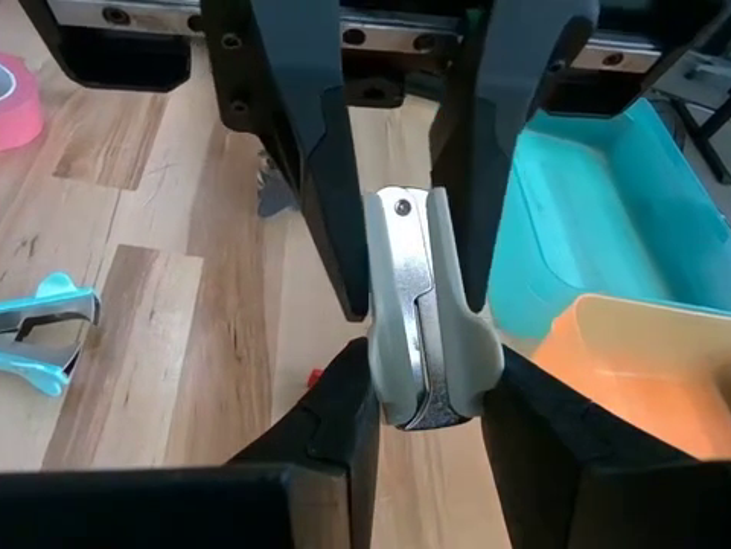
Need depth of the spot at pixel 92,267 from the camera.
About 25.1 centimeters.
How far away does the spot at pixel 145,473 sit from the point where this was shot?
About 3.7 centimeters.
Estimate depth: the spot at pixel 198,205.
About 29.5 centimeters.
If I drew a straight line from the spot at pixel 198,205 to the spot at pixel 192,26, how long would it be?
About 18.1 centimeters.
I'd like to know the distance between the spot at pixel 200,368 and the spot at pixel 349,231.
About 16.7 centimeters.
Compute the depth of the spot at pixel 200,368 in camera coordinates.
About 23.8 centimeters.
